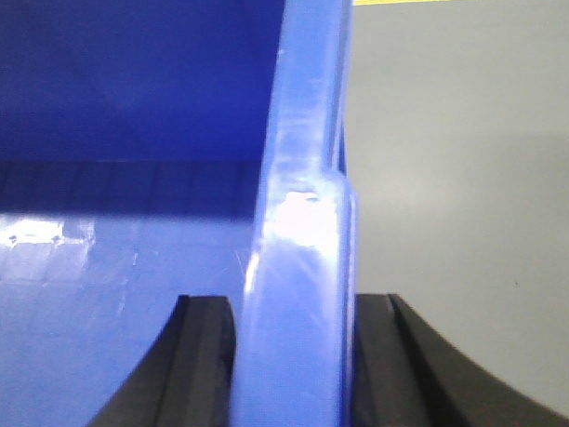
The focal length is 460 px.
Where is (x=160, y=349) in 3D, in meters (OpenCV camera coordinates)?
(-0.024, 0.027, 0.091)

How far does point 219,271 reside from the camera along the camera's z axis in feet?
0.93

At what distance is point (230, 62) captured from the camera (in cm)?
22.8

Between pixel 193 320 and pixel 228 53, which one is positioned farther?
pixel 228 53

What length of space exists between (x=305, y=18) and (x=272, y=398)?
97 mm

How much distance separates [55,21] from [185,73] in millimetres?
70

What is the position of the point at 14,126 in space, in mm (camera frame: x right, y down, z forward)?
(-175, -57, 297)

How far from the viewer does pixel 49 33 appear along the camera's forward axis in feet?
0.76

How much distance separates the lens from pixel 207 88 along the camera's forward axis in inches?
9.10

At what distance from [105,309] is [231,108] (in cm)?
14.6

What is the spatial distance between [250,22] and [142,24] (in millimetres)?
53

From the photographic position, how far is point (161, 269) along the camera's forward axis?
0.959 ft

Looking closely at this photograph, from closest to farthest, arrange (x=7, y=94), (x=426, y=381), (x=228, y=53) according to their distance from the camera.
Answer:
(x=426, y=381)
(x=228, y=53)
(x=7, y=94)

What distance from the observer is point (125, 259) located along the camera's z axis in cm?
29.7

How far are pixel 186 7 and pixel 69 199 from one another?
0.586 feet

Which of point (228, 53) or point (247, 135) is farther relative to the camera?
point (247, 135)

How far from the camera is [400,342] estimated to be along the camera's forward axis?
0.310 feet

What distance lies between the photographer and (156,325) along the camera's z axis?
27.6 cm

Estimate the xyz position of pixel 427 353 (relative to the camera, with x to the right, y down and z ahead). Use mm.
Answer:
(26, 26, 86)

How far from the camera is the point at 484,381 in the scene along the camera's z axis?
7.7cm

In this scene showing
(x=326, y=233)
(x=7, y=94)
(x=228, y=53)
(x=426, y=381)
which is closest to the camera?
(x=426, y=381)

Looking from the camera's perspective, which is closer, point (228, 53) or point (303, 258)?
point (303, 258)

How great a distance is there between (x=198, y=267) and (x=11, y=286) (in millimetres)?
130
